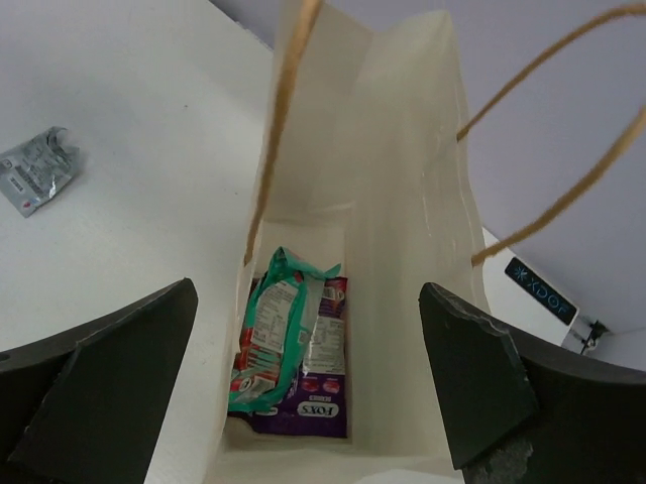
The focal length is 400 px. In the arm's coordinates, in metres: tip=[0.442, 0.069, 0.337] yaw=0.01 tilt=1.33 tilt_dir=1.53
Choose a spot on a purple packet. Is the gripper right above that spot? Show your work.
Purple packet: pixel (313, 407)
Spot straight below the gripper: (262, 371)
Gap right in the picture: about 0.059 m
Gap up in the picture: about -0.026 m
Picture right, in the arm's axes = (cos(yaw), sin(yaw)) = (cos(0.01), sin(0.01)) = (1.000, 0.010)
Picture up, in the arm's axes = (-sin(yaw), cos(yaw)) = (-0.010, 1.000)
Move = gap right * picture right + gap up * picture up = 0.059 * (1.000, 0.010) + (-0.026) * (-0.010, 1.000) = (0.059, -0.025) m
Target = tip + move = (0.442, 0.069) + (0.059, -0.025) = (0.501, 0.044) m
Distance to move = sqrt(0.059^2 + (-0.025)^2) = 0.064 m
Lined up (within 0.02 m)? 0.064 >= 0.02, so no
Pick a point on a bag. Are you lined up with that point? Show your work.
Bag: pixel (364, 168)
Spot straight below the gripper: (262, 371)
Gap right in the picture: about 0.081 m
Gap up in the picture: about 0.186 m
Picture right, in the arm's axes = (cos(yaw), sin(yaw)) = (cos(0.01), sin(0.01)) = (1.000, 0.010)
Picture up, in the arm's axes = (-sin(yaw), cos(yaw)) = (-0.010, 1.000)
Move = gap right * picture right + gap up * picture up = 0.081 * (1.000, 0.010) + 0.186 * (-0.010, 1.000) = (0.079, 0.187) m
Target = tip + move = (0.442, 0.069) + (0.079, 0.187) = (0.521, 0.256) m
Distance to move = sqrt(0.079^2 + 0.187^2) = 0.203 m
Lined up (within 0.02 m)? 0.203 >= 0.02, so no
